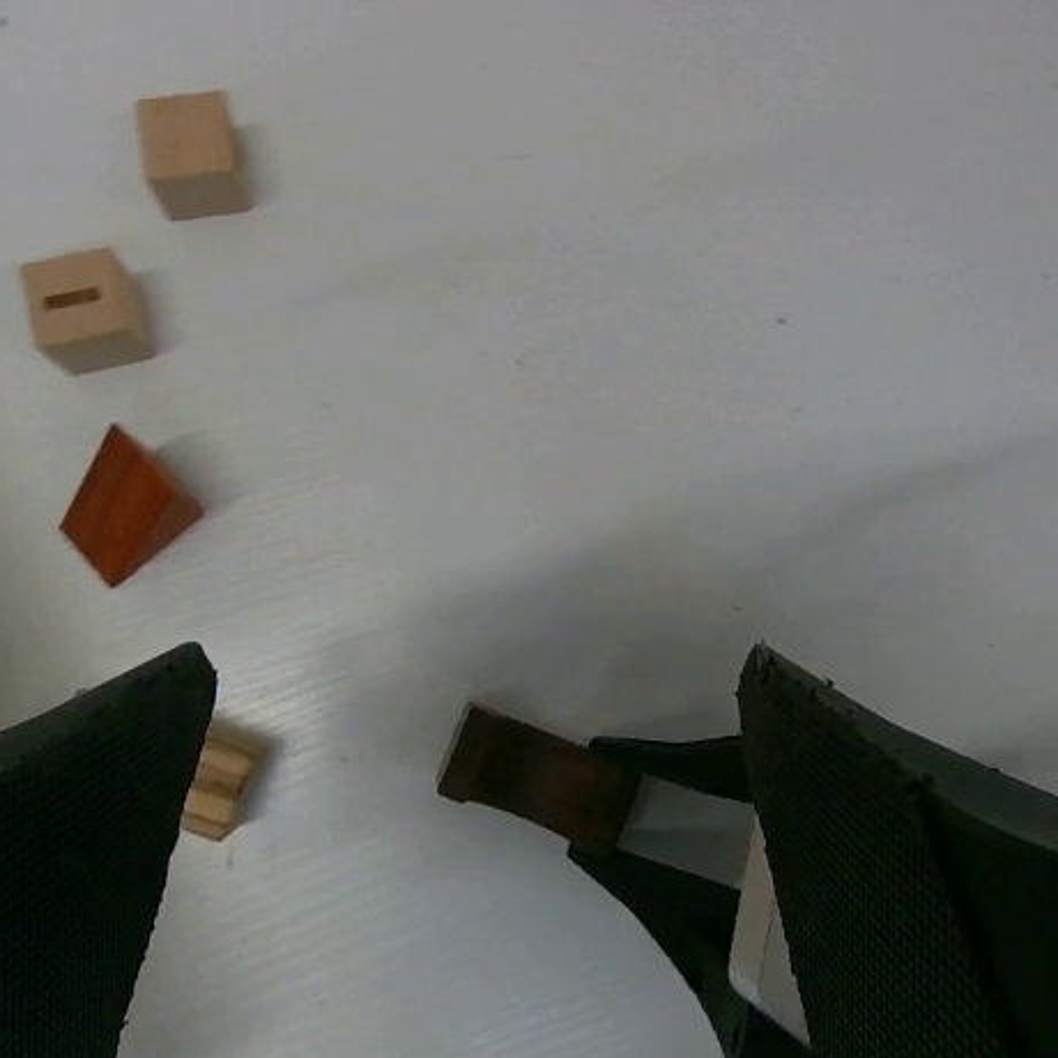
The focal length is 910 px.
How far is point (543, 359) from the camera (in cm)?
33.6
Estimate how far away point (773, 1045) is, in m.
0.205
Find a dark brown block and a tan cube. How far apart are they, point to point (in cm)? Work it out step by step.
Dark brown block: at (502, 764), depth ~ 29.0 cm
Tan cube: at (83, 300), depth ~ 29.9 cm
Gap in the image plane ~ 20.7 cm
Depth gap = 29.9 - 29.0 = 0.9 cm
Total distance = sqrt(gap in the image plane**2 + depth gap**2) = sqrt(20.7**2 + 0.9**2) = 20.7 cm
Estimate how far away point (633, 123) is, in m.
0.350
